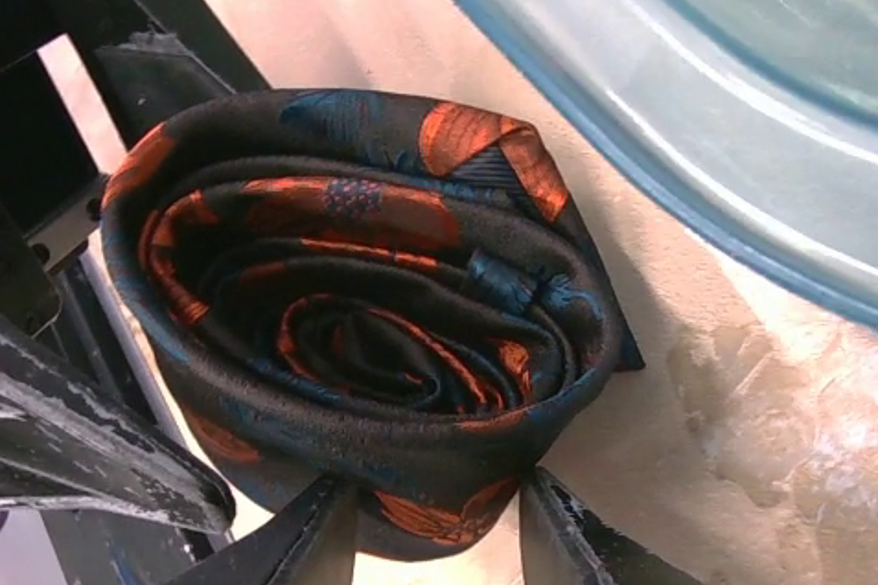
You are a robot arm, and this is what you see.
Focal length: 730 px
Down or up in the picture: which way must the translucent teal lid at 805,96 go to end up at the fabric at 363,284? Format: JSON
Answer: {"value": "down"}
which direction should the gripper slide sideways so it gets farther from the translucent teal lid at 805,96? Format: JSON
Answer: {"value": "left"}
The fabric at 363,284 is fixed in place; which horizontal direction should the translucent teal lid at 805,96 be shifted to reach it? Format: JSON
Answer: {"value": "left"}
